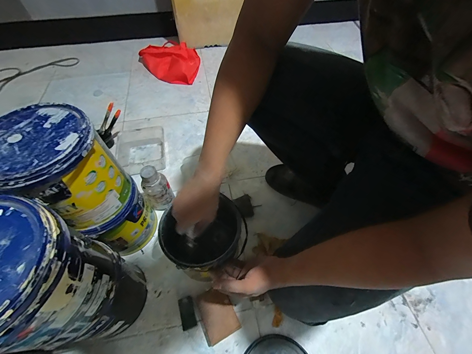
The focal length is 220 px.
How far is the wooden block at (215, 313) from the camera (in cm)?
54.1
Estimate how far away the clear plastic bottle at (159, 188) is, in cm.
66.3
